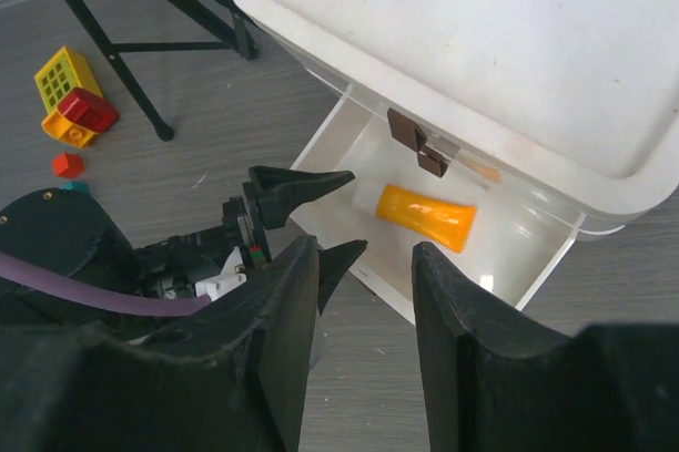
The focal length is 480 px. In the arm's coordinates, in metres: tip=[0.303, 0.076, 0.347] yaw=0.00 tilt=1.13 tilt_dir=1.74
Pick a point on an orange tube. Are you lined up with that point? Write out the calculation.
Orange tube: pixel (438, 218)
Going straight down, the gripper lands at: (484, 284)
Error right in the image ≈ -0.036 m
Error up in the image ≈ 0.060 m
Image right, in the arm's axes = (cos(yaw), sin(yaw)) = (cos(0.00), sin(0.00)) = (1.000, 0.000)
Image up, in the arm's axes = (-sin(yaw), cos(yaw)) = (0.000, 1.000)
Move = error right · image right + error up · image up = -0.036 · (1.000, 0.000) + 0.060 · (0.000, 1.000) = (-0.036, 0.060) m
Target = tip + move = (0.303, 0.076) + (-0.036, 0.060) = (0.267, 0.136) m
Distance to move = √((-0.036)² + 0.060²) = 0.070 m
Lined up (within 0.02 m)? 0.070 ≥ 0.02, so no
